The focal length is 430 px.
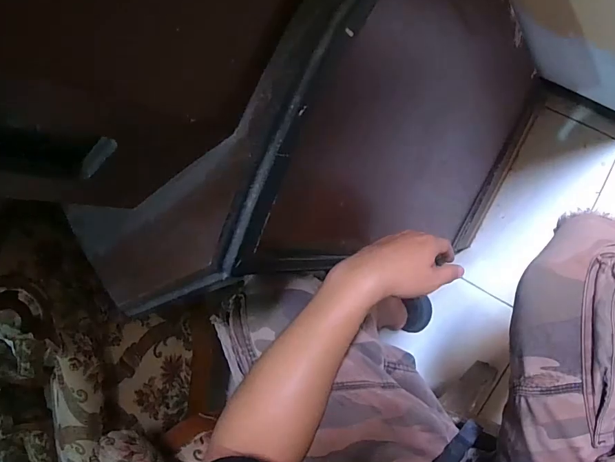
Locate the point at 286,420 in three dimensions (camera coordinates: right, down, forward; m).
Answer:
(-0.028, 0.168, 0.358)

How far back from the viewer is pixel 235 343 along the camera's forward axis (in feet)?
1.507

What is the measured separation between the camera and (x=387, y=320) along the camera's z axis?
2.613ft

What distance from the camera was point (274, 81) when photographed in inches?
10.05

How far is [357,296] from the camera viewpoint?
1.222 ft

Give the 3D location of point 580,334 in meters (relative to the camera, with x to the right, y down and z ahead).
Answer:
(0.203, 0.081, 0.266)

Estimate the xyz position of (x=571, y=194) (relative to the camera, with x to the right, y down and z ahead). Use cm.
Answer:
(50.6, -7.6, 70.4)

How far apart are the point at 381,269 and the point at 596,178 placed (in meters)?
0.578

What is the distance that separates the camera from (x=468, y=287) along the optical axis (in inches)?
33.07

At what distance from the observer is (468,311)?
33.32 inches

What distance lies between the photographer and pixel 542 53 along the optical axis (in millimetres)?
564

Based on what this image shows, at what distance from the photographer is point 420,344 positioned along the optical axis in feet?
2.916

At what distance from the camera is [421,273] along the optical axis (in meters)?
0.396
